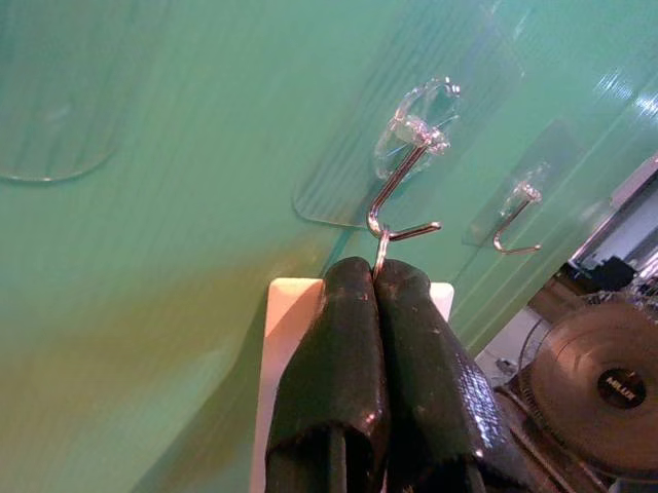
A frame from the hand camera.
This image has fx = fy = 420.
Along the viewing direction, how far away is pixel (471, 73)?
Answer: 0.107 m
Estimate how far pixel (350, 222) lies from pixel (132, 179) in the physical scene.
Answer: 0.057 m
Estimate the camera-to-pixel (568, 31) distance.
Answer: 0.125 m
